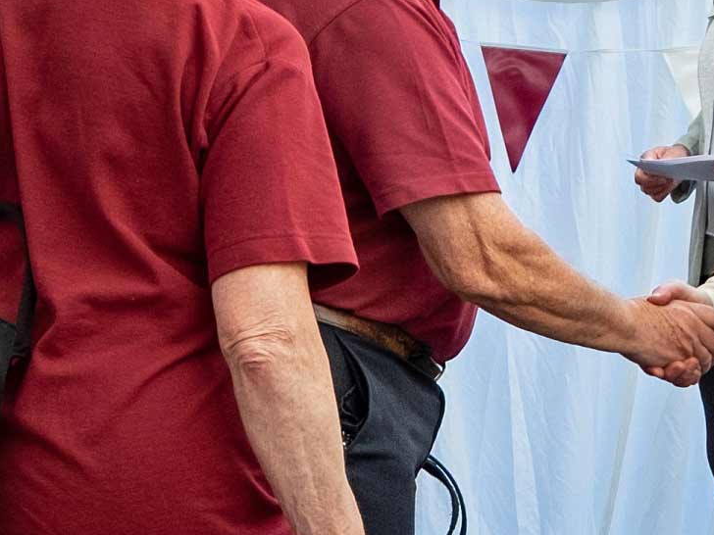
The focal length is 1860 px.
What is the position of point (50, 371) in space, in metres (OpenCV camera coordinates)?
(-0.24, 0.08, 1.47)

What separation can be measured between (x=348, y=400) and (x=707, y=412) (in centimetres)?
172

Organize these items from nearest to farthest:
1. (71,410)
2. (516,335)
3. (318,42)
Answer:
(71,410), (318,42), (516,335)

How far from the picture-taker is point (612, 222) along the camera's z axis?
15.0 ft

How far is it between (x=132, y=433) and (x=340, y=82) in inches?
20.7

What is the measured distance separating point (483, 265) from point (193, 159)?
0.47 m

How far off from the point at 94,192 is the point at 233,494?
263mm

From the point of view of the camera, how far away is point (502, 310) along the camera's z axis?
194 cm

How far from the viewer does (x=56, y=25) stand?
1.51 m

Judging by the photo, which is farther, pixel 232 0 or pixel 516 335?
pixel 516 335

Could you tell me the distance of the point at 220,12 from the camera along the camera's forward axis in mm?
1496

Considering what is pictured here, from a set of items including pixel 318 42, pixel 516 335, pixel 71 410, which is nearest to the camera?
pixel 71 410

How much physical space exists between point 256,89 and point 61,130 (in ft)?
0.52

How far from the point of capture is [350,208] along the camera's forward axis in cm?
190

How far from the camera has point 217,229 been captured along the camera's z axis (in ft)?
4.82

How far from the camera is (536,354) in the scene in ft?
15.1

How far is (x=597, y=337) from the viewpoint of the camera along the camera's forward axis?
83.7 inches

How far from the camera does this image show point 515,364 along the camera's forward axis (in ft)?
15.2

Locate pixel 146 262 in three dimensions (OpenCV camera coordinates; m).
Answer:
(-0.16, 0.00, 1.48)

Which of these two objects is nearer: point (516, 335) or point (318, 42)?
point (318, 42)

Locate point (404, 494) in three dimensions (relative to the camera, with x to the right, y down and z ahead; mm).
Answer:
(50, 235, 1941)

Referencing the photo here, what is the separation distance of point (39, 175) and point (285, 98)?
20 cm
